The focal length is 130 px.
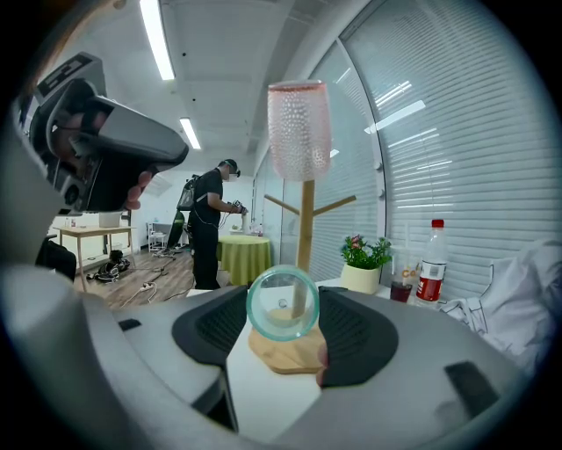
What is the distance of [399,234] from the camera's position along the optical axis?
0.360 meters

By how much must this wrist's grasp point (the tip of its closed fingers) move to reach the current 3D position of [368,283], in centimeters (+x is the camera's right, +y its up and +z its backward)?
(26.1, -12.6, -22.6)

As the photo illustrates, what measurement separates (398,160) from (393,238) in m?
0.276

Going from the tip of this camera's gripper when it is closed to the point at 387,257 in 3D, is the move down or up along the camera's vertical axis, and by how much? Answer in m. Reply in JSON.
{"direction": "down", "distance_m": 0.055}

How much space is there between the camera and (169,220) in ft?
10.691

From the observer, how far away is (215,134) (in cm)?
296.3

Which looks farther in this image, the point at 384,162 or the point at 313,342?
the point at 384,162

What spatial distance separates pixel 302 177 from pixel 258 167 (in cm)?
328.3

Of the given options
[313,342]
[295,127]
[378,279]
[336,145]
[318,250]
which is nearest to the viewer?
[295,127]

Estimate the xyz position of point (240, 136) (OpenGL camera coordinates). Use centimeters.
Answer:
(-115.1, 235.4, -315.1)

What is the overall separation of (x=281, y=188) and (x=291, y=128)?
1.396 m

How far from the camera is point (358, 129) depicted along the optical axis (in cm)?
48.9

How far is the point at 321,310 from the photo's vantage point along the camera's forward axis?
8.6 cm

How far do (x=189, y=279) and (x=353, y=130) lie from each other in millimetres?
2457

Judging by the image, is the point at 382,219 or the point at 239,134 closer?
the point at 382,219

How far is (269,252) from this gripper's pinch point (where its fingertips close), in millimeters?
1565

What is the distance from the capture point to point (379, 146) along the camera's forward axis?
15.89 inches

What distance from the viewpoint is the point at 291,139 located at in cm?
11.3

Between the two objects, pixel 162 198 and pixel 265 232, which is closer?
pixel 265 232

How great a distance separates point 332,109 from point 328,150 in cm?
84.7

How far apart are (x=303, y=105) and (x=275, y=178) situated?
1734mm

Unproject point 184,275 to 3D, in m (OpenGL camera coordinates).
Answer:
(-1.572, -0.845, -1.774)

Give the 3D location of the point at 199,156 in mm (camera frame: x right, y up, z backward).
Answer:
(-2580, 2068, -3500)

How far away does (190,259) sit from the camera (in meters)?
2.541

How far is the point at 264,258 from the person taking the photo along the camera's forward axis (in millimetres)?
1538

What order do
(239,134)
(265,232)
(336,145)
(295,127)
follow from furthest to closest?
1. (239,134)
2. (265,232)
3. (336,145)
4. (295,127)

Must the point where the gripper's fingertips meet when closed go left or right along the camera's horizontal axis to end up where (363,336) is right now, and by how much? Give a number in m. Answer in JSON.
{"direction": "right", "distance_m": 0.047}
